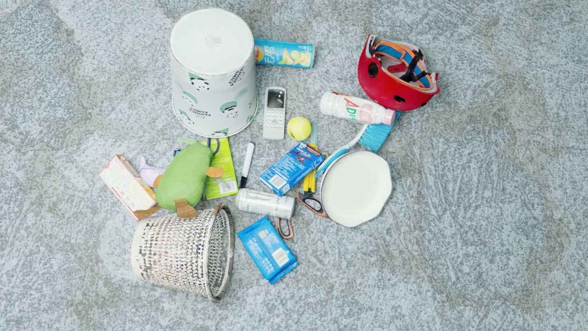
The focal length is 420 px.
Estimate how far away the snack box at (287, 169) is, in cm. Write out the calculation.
Opposite edges: (269, 188), (316, 149)
Physical size across the view: about 15.8 cm
Apparent size = sqrt((316 - 269)^2 + (188 - 149)^2) = 61 px
Distance = focal length * physical size / apparent size = 420 * 15.8 / 61 = 108.8 cm
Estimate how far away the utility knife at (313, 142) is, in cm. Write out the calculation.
Opposite edges: (316, 123), (308, 195)
Physical size across the view: about 19.5 cm
Apparent size = sqrt((316 - 308)^2 + (195 - 123)^2) = 72 px
Distance = focal length * physical size / apparent size = 420 * 19.5 / 72 = 113.8 cm
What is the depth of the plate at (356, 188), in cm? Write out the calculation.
Opposite edges: (356, 151), (356, 226)
Physical size across the view: about 19.4 cm
Apparent size = 226 - 151 = 75 px
Distance = focal length * physical size / apparent size = 420 * 19.4 / 75 = 108.6 cm
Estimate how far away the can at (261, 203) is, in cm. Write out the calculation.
Opposite edges: (235, 197), (294, 209)
Physical size across the view: about 15.3 cm
Apparent size = sqrt((294 - 235)^2 + (209 - 197)^2) = 60 px
Distance = focal length * physical size / apparent size = 420 * 15.3 / 60 = 107.1 cm
